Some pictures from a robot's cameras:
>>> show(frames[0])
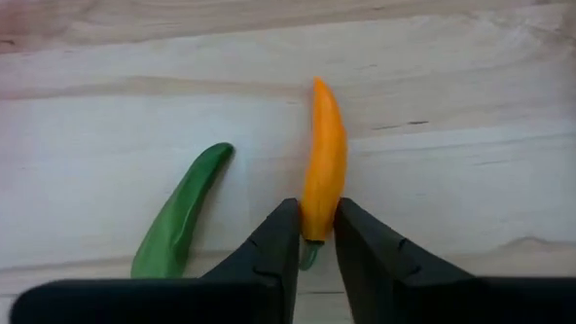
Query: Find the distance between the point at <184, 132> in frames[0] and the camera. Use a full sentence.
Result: The point at <184, 132> in frames[0] is at a depth of 11.5 cm.
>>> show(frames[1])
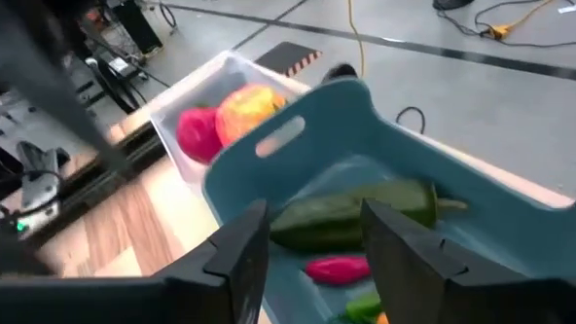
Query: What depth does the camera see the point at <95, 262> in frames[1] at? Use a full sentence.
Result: The camera's distance to the point at <95, 262> in frames[1] comes out to 32.4 cm.
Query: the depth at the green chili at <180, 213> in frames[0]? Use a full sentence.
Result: The green chili at <180, 213> in frames[0] has a depth from the camera of 10.1 cm.
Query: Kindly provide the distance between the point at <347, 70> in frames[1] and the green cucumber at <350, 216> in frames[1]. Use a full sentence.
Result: Measured in 3D, the distance from the point at <347, 70> in frames[1] to the green cucumber at <350, 216> in frames[1] is 19.1 cm.
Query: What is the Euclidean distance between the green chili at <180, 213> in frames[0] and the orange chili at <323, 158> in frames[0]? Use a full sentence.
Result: The distance from the green chili at <180, 213> in frames[0] to the orange chili at <323, 158> in frames[0] is 4.9 cm.
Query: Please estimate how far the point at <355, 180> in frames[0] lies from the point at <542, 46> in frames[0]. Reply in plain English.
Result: Straight-line distance, the point at <355, 180> in frames[0] to the point at <542, 46> in frames[0]: 8.5 cm.
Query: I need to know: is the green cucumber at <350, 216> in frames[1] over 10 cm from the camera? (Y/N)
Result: Y
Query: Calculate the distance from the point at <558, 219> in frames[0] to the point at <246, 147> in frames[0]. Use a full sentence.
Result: The straight-line distance between the point at <558, 219> in frames[0] and the point at <246, 147> in frames[0] is 11.3 cm.
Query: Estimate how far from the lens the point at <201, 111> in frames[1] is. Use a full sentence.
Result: The range from the camera to the point at <201, 111> in frames[1] is 32.3 cm.
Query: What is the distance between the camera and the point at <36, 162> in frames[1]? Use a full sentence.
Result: Relative to the camera, the point at <36, 162> in frames[1] sits at a depth of 46.4 cm.
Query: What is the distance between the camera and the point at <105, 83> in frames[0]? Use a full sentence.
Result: In camera coordinates, the point at <105, 83> in frames[0] has a depth of 11.7 cm.
